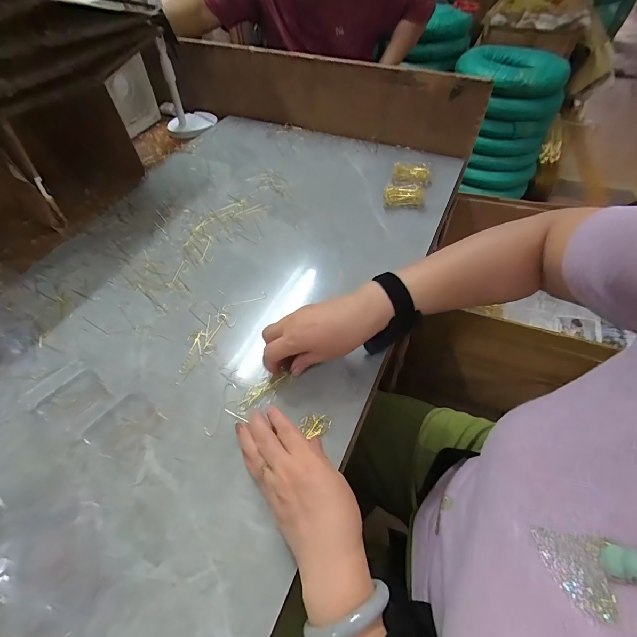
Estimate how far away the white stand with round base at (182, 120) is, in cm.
81.8
